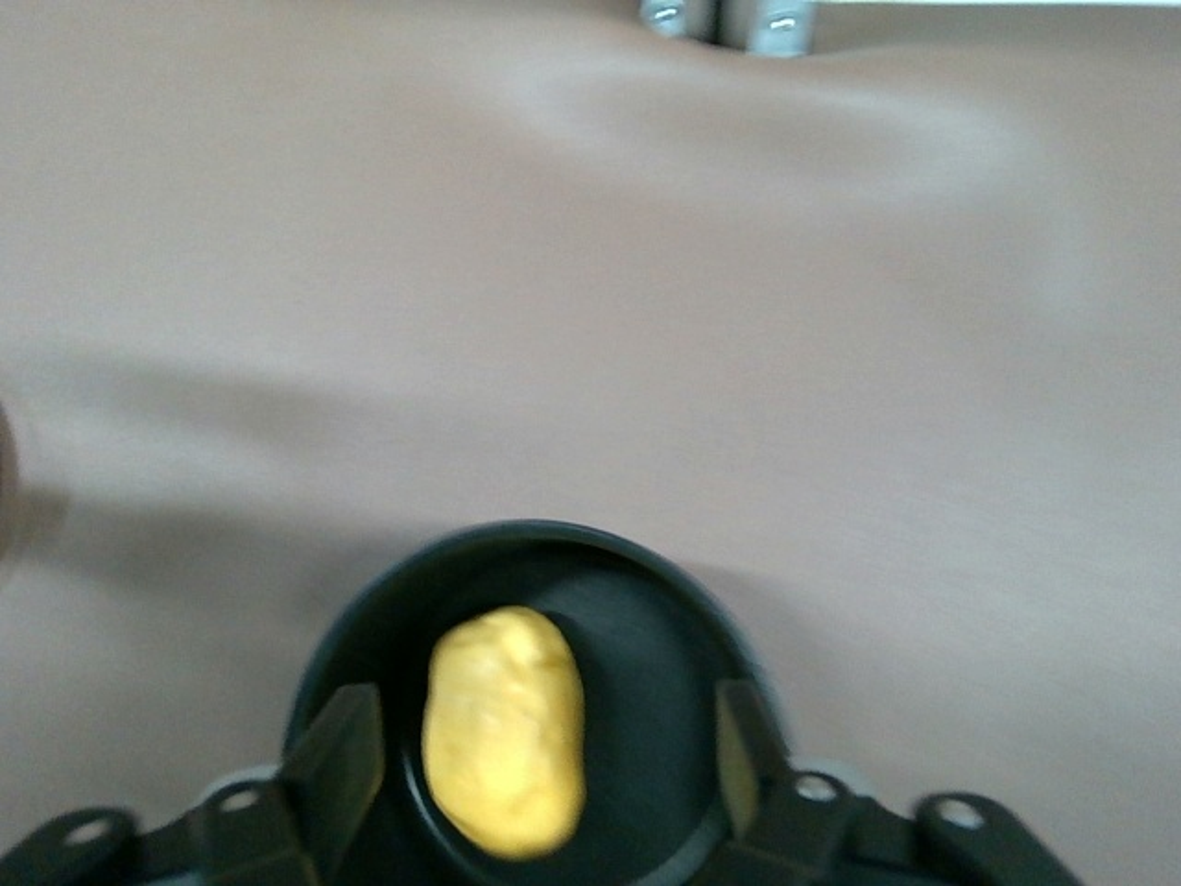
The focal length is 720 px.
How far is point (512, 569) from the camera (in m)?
0.319
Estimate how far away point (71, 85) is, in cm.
40.8
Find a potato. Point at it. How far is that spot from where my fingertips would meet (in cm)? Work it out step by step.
Where the fingertips would meet: at (548, 706), depth ≈ 16.4 cm
Potato: at (502, 718), depth ≈ 26.3 cm
Ahead = object depth - fingertip depth = 26.3 - 16.4 = 9.9 cm
Right of the fingertips ≈ -2.3 cm
Down from the fingertips ≈ 4.1 cm
Distance = √(ahead² + right² + down²) = √(9.9² + (-2.3)² + 4.1²) = 11.0 cm
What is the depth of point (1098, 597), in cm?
29.4
